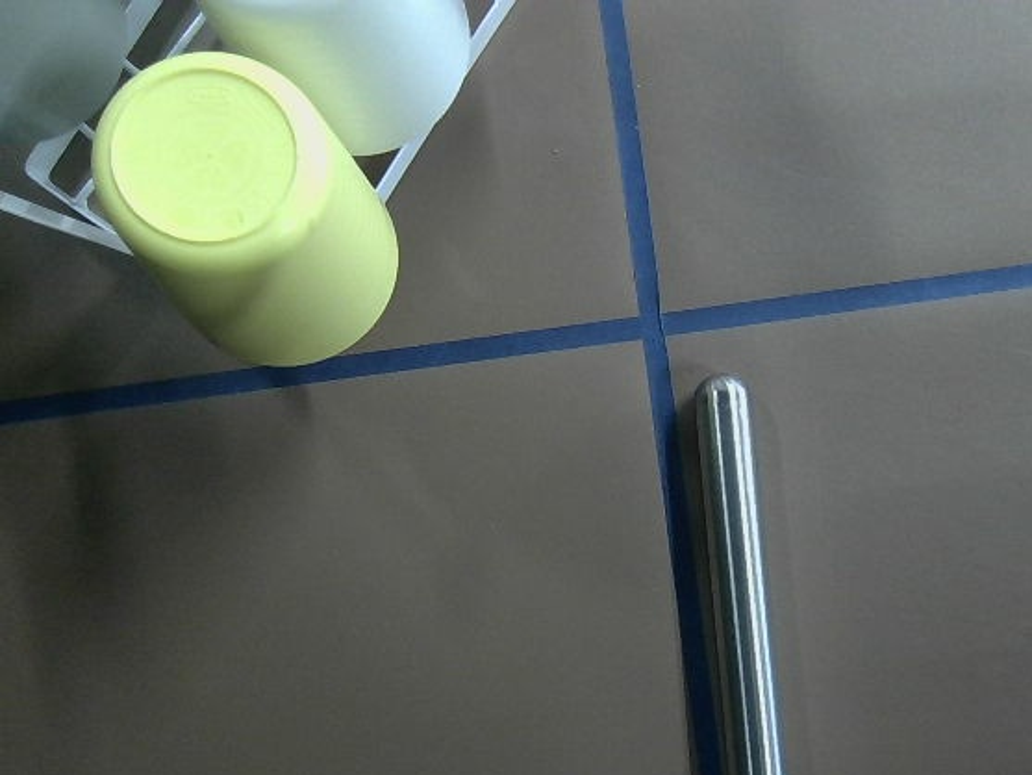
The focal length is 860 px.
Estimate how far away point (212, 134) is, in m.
0.210
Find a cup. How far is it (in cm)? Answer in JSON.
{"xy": [228, 186], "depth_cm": 21.0}
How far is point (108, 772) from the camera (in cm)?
36.9
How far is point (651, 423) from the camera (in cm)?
36.5
